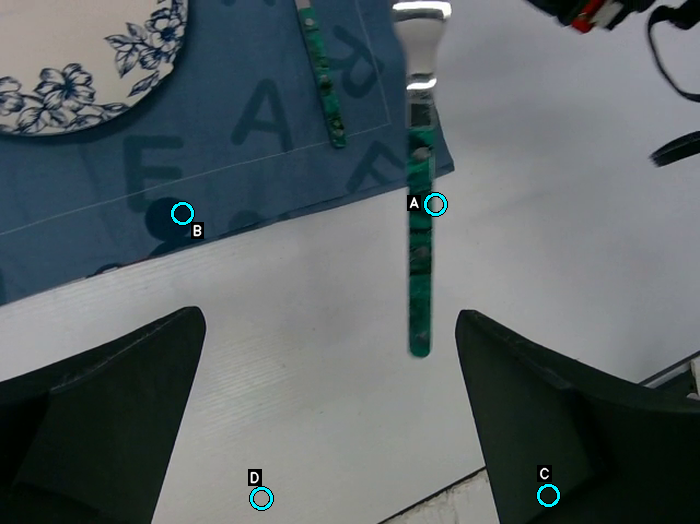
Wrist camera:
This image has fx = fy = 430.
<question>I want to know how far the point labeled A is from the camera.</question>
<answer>40.4cm</answer>
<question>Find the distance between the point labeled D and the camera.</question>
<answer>35.3cm</answer>
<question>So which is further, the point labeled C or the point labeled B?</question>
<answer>the point labeled B</answer>
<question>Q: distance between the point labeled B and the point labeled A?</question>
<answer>22.5cm</answer>
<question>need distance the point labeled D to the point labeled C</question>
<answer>32.7cm</answer>
